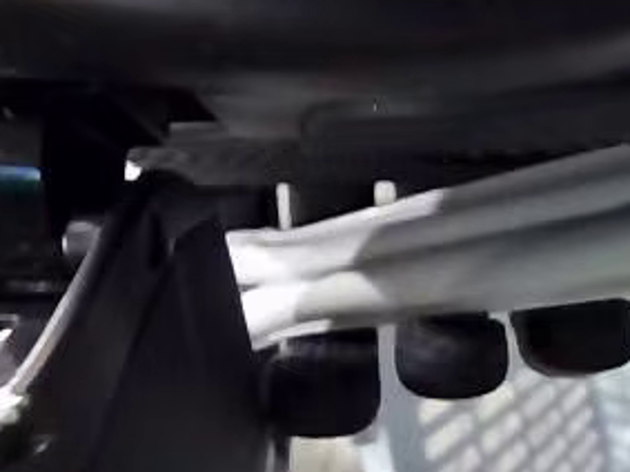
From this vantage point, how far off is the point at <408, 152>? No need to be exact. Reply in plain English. It's about 0.08 m away.
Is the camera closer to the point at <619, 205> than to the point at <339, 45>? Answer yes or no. No.
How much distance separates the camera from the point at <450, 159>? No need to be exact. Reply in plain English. Close to 0.08 m.
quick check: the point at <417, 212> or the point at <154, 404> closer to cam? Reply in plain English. The nearer one is the point at <154, 404>.
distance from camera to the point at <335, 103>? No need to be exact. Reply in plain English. It's about 0.06 m away.
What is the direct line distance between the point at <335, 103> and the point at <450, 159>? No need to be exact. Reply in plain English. It comes to 0.03 m.
